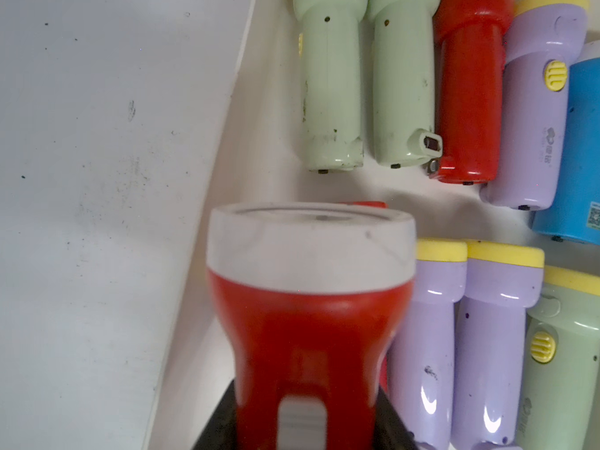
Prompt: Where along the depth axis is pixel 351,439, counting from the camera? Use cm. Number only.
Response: 6.4

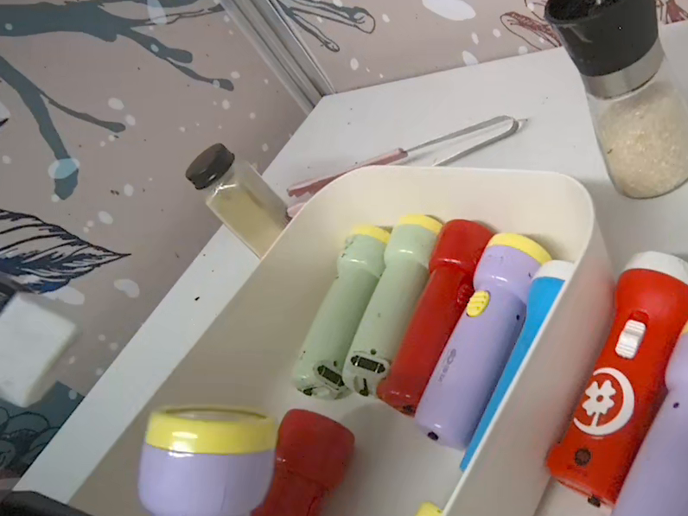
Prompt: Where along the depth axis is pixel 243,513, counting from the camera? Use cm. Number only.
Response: 22.9

